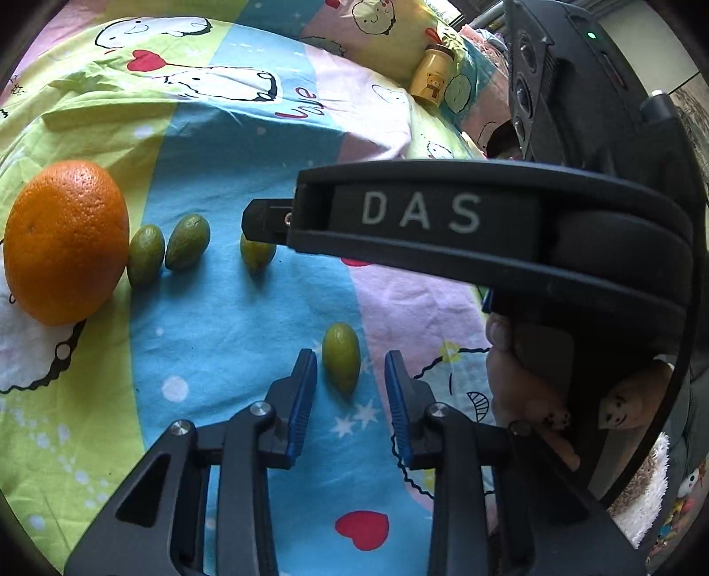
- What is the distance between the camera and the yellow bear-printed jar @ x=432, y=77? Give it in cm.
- approx. 38.0 cm
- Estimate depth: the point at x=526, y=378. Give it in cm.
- approx. 6.7 cm
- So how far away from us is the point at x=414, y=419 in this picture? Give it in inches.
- approx. 3.1 in
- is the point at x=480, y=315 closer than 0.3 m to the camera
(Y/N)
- Y
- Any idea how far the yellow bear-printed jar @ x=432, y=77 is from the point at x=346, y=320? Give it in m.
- approx. 0.500 m
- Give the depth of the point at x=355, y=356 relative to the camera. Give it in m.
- approx. 0.123 m
